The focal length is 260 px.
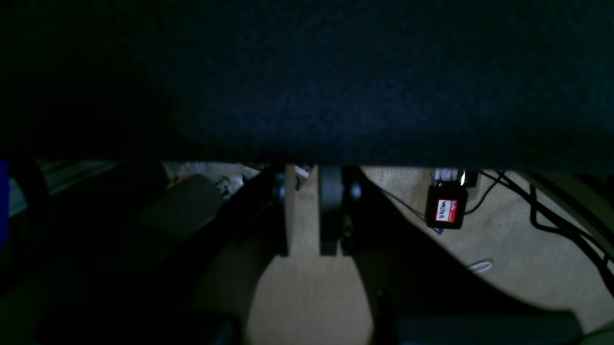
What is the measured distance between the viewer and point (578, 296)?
773 millimetres
